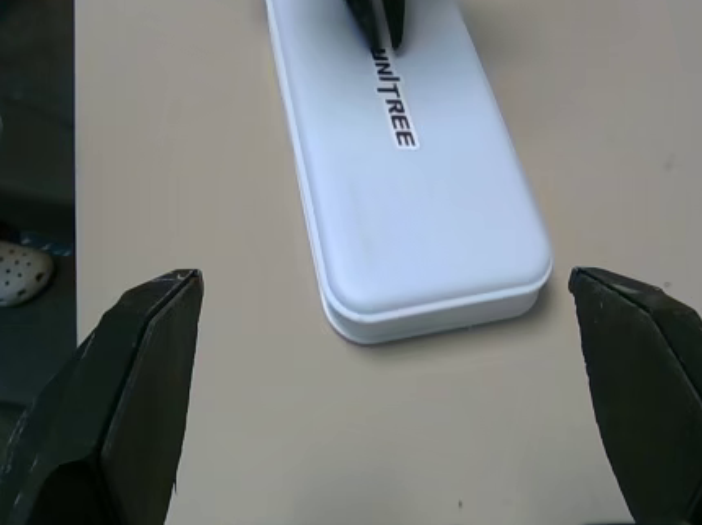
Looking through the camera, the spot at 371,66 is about 27.6 centimeters away.
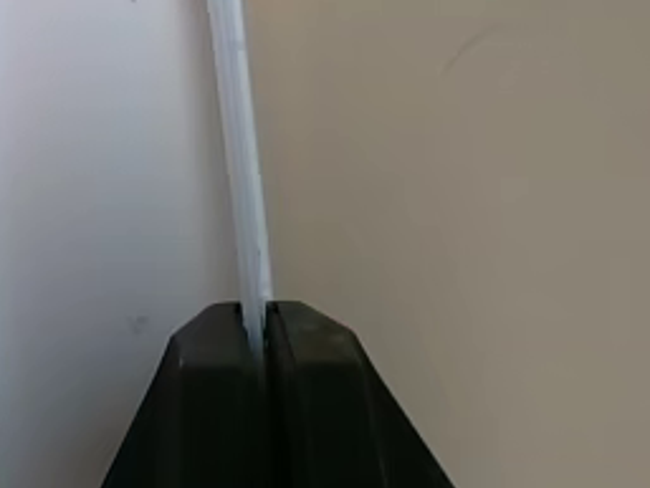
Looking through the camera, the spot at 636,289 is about 12.9 centimeters away.
